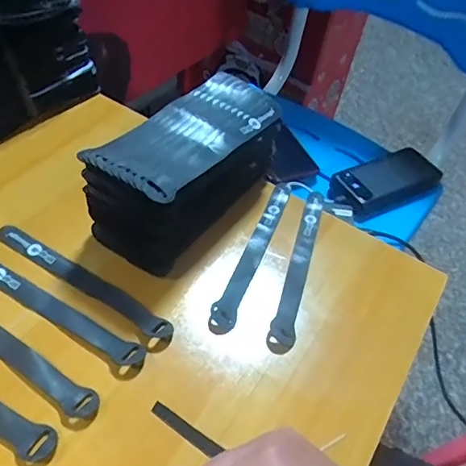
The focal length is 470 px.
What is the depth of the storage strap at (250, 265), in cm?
47.0
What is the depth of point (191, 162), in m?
0.423
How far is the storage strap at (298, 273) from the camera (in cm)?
46.8
